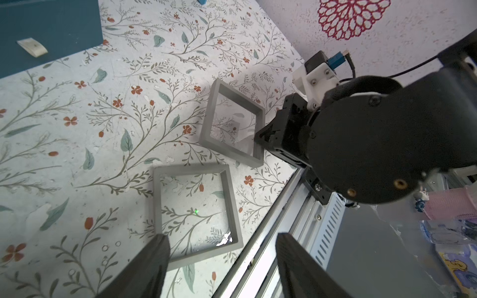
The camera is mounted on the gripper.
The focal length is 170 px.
Where does the grey brooch box @ (182, 261) sit laterally compared with the fingertips (centimetres)?
Answer: Maybe 4.9 cm left.
How much does the wrist need to advance for the fingertips to be even with the grey brooch box @ (182, 261) (centimetres)?
Answer: It's 5.1 cm.
